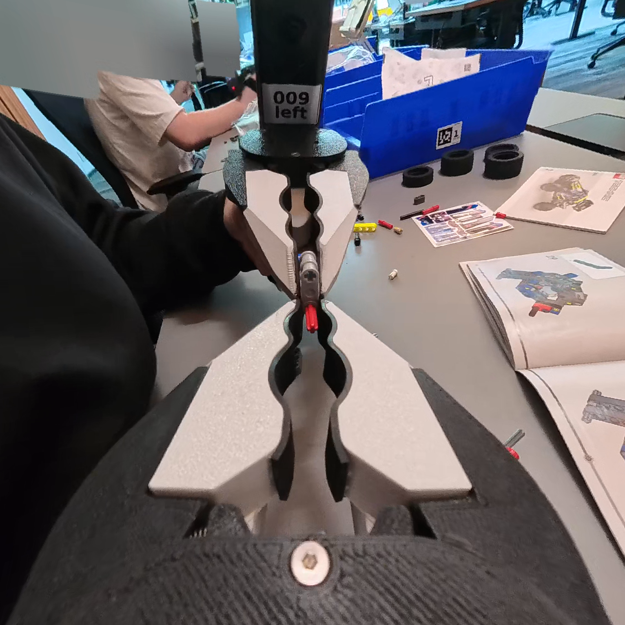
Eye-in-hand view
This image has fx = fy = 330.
How far from the camera would you say the sticker sheet at column 463, row 223 is?
[a] 38.7 centimetres [b] 132.2 centimetres [c] 71.5 centimetres [d] 20.9 centimetres
[a]
Which is the more distant of the point at column 508, row 363 and the point at column 426, row 172?
[a] the point at column 426, row 172 [b] the point at column 508, row 363
[a]
How far is the point at column 447, row 477 from me, looking through this camera?
[a] 3.4 centimetres [b] 6.4 centimetres [c] 0.9 centimetres [d] 1.8 centimetres
[b]
In this picture, how far from the camera is the point at column 63, row 524?
[a] 1.2 centimetres [b] 0.6 centimetres [c] 5.5 centimetres [d] 2.6 centimetres
[c]
What is the distance between the camera and the point at column 481, row 185?
[a] 217.0 centimetres [b] 45.0 centimetres [c] 76.0 centimetres [d] 128.4 centimetres
[b]
Need the farther of the point at column 7, row 285 and the point at column 422, row 493 from the camera.
[a] the point at column 7, row 285 [b] the point at column 422, row 493
[a]
